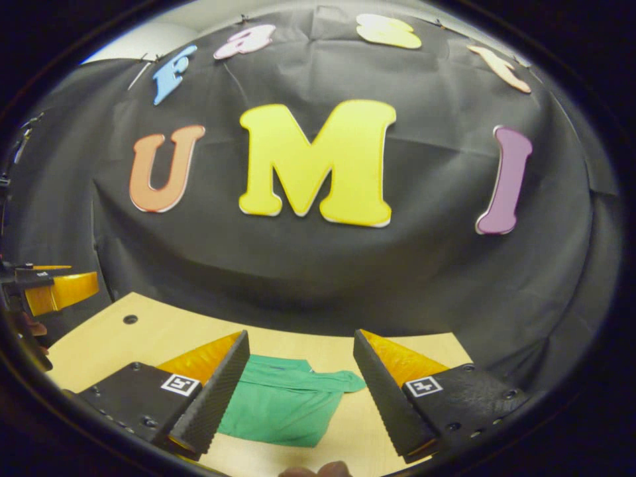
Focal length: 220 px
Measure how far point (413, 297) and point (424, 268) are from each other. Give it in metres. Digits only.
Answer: 0.097
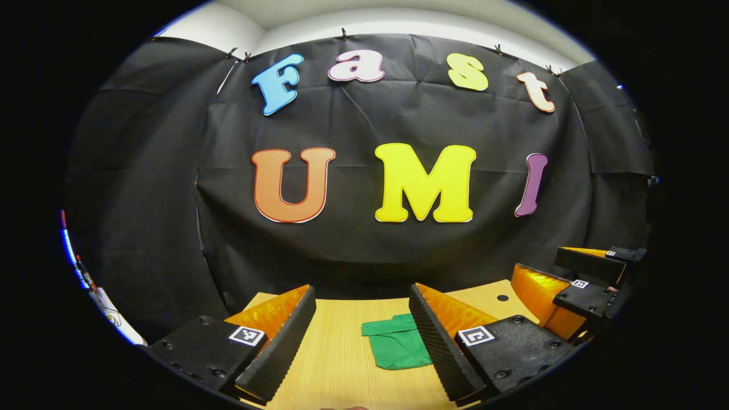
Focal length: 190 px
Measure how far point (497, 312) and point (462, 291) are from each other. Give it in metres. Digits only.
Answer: 0.193
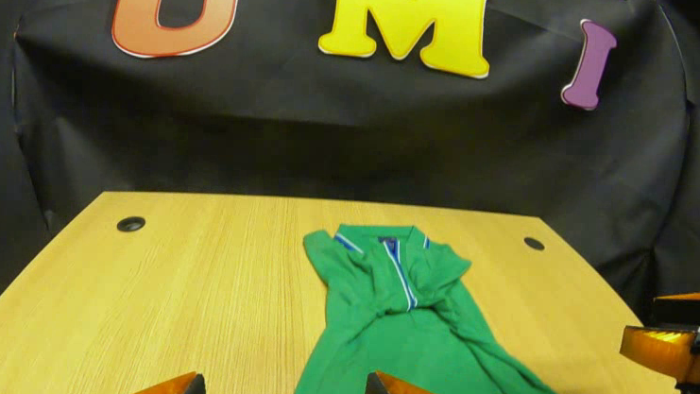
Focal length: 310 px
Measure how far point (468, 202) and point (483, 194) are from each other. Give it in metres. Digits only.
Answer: 0.048
